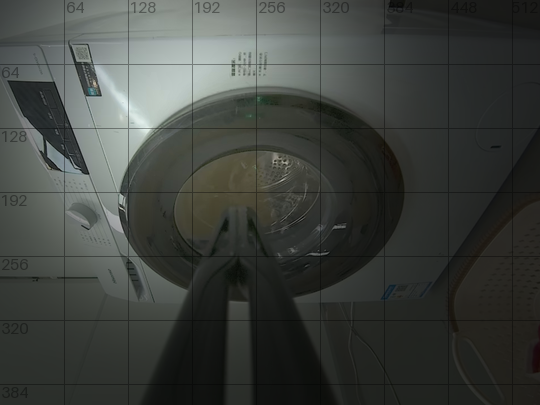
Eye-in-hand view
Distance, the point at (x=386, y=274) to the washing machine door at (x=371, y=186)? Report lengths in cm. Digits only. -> 31.5
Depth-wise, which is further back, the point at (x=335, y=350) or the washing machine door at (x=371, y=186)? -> point at (x=335, y=350)
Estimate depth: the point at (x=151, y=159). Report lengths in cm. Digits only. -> 37.9
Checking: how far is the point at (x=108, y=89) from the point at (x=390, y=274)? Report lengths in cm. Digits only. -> 68.5
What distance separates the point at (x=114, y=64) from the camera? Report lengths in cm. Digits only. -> 33.4
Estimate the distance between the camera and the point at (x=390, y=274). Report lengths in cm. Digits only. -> 69.2
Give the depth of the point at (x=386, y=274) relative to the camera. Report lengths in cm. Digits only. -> 69.0
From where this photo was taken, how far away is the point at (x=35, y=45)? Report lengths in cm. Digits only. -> 31.0
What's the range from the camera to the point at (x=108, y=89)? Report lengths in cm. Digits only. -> 35.2
